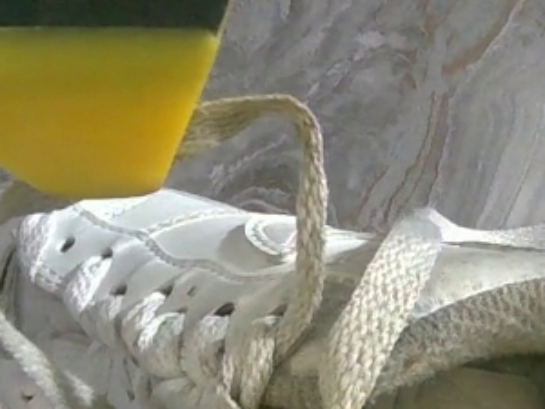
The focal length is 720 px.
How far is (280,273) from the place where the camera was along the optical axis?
128mm

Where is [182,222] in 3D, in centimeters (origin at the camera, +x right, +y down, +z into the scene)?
(-2.0, 0.4, 16.0)

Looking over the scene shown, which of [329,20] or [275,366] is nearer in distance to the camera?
[275,366]

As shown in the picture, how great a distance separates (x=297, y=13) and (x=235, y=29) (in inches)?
0.92

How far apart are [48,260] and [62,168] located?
0.08 metres

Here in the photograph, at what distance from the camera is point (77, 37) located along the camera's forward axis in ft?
0.21

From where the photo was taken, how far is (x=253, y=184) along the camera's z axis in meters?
0.23

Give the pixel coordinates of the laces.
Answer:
[367,302]

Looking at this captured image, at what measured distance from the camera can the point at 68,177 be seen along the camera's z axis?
0.291ft

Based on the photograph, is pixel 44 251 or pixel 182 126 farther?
pixel 44 251

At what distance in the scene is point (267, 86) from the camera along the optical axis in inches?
9.29

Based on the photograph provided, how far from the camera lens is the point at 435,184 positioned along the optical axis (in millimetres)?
203

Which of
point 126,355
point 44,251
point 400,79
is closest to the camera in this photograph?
point 126,355

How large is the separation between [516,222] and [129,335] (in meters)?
0.11

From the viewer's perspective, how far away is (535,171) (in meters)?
0.19

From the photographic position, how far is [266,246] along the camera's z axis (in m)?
0.14

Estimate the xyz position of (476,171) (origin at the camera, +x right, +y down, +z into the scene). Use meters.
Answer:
(0.058, -0.009, 0.198)
